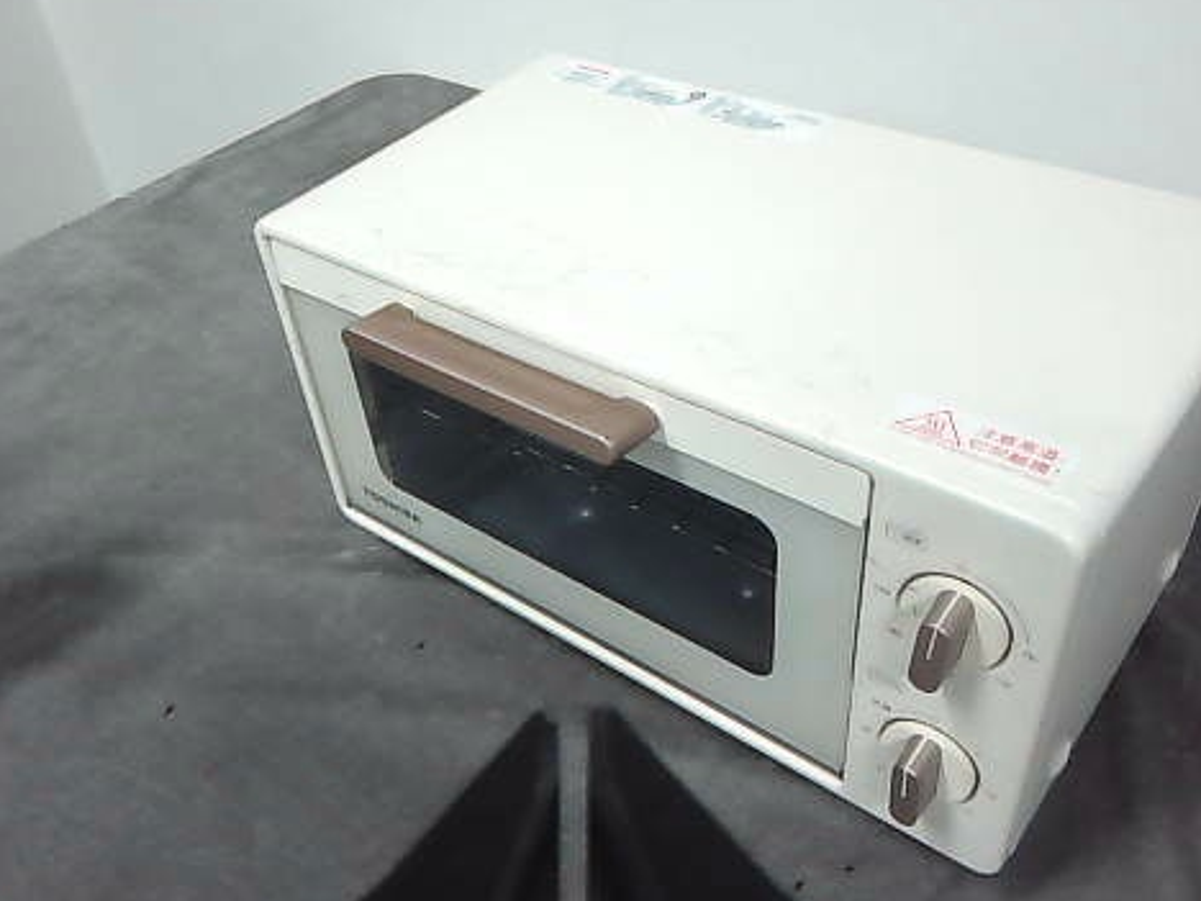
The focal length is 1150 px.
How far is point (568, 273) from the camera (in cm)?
45.0
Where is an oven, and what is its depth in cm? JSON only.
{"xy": [753, 373], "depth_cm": 39.0}
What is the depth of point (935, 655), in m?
0.355
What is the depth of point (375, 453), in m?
0.572
